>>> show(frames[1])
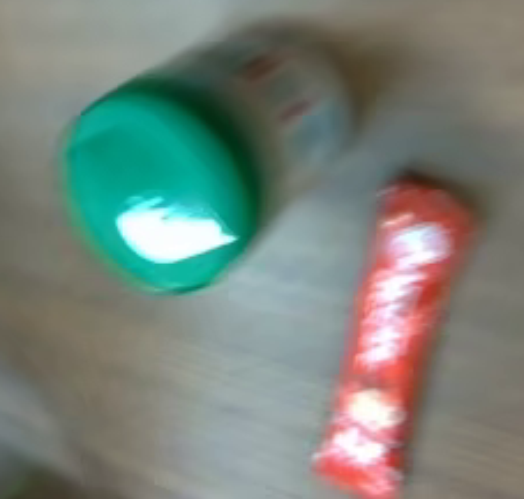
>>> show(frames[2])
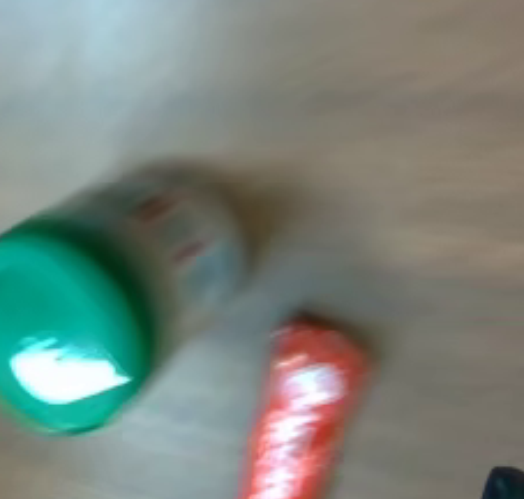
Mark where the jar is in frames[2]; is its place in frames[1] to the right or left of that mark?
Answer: Right
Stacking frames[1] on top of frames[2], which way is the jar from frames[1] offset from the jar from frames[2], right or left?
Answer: Right
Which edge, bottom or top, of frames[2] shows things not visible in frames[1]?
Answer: Top
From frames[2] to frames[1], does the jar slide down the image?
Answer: No
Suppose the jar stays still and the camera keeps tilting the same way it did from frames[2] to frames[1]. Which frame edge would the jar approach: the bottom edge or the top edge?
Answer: The top edge
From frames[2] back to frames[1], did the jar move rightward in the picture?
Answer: Yes
